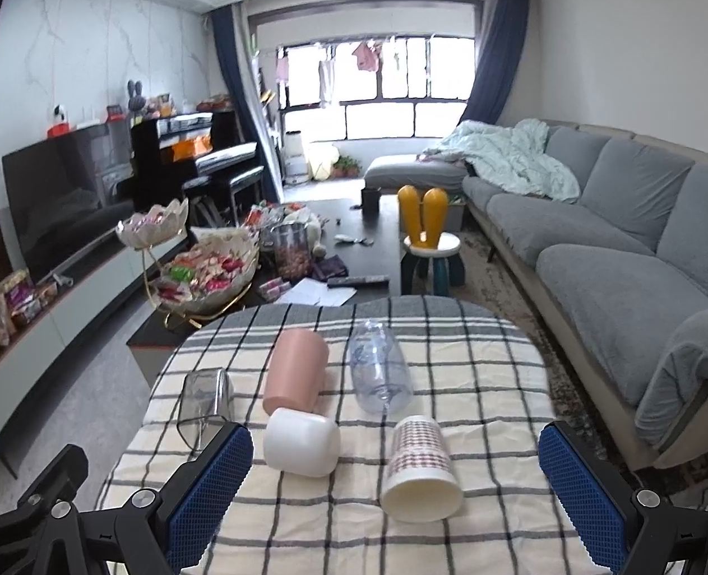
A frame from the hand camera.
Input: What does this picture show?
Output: A living room seen from a gripper above a plaid-covered surface with several cups lying on it, with a grey sofa, a dark coffee table and a bright window beyond.
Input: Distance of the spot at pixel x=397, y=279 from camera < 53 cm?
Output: no
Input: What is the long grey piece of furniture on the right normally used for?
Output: Sitting or lounging on
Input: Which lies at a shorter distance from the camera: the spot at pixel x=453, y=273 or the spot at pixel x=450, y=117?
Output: spot at pixel x=453, y=273
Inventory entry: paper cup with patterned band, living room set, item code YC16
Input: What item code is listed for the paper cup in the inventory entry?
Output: YC16
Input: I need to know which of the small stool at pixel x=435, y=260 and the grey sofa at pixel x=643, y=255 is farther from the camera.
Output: small stool
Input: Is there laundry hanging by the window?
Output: Yes, clothes are hanging there.
